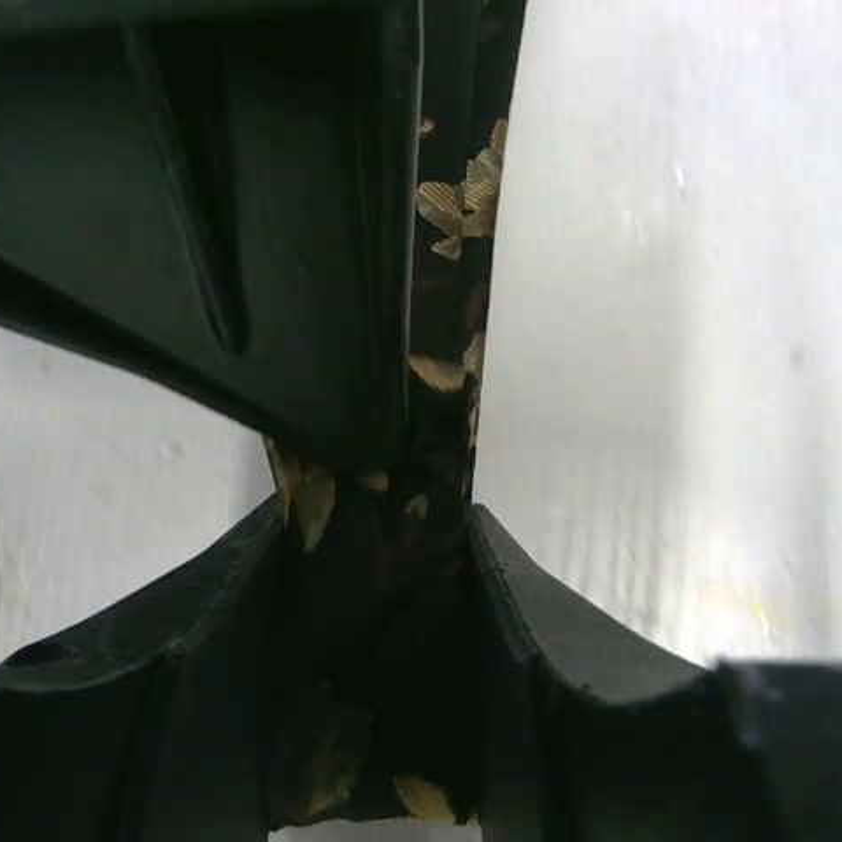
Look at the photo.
Say whether the fabric located at (x=371, y=683) is less than 58 millimetres from the pincer tips. Yes or no?
Answer:
Yes.
